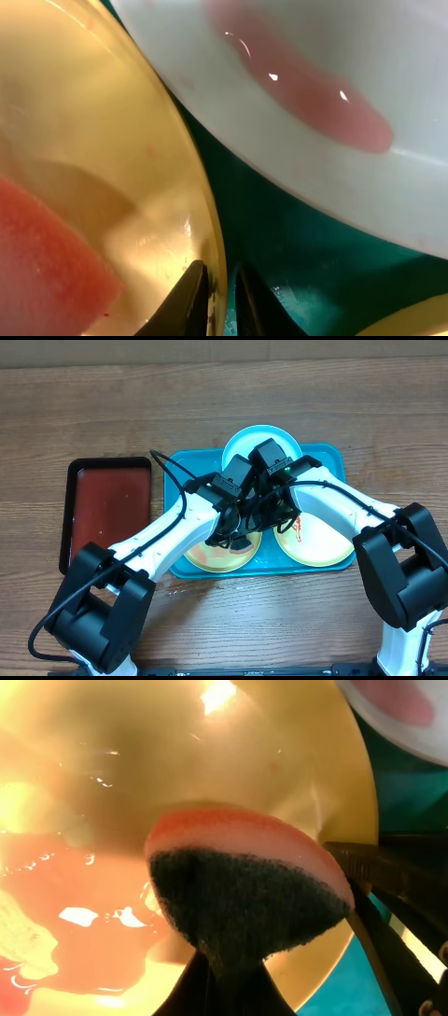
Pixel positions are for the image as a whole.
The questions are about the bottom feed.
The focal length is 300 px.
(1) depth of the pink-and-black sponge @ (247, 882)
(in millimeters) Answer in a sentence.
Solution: In this image, the depth of the pink-and-black sponge @ (247, 882) is roughly 73 mm.
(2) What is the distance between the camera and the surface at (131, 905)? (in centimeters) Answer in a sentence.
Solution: Looking through the camera, the surface at (131, 905) is about 11.5 cm away.
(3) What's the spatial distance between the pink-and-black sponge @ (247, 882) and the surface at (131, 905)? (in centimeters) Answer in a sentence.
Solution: The vector from the pink-and-black sponge @ (247, 882) to the surface at (131, 905) has a length of 6.0 cm.
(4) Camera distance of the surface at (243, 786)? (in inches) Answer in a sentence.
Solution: From where the picture was taken, the surface at (243, 786) is about 4.3 in away.
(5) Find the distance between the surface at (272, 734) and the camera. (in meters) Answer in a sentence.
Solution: The surface at (272, 734) lies at roughly 0.102 m from the camera.
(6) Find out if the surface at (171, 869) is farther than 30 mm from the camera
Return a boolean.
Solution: true
